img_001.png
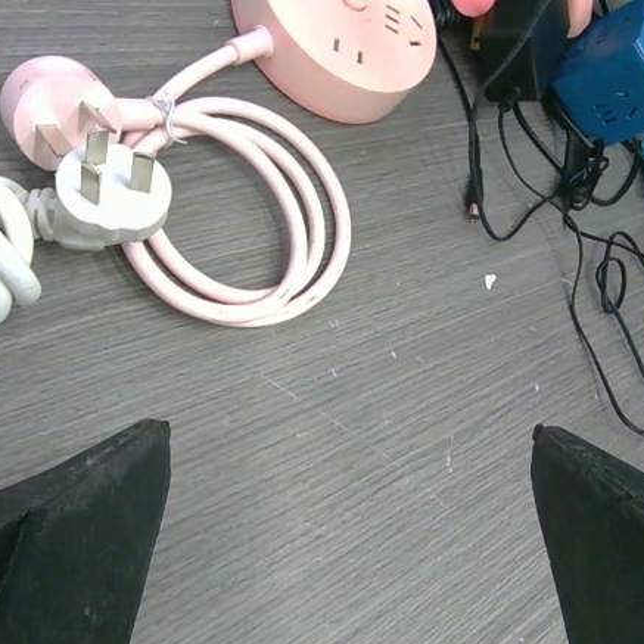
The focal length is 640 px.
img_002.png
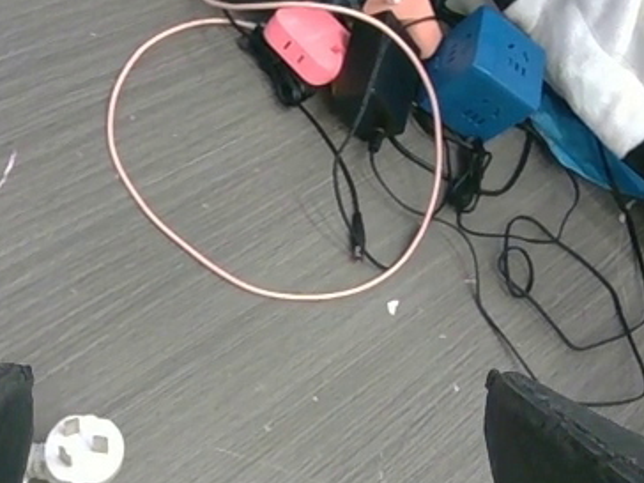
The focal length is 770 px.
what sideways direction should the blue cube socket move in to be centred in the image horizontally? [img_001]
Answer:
left
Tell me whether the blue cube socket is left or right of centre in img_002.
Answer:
right
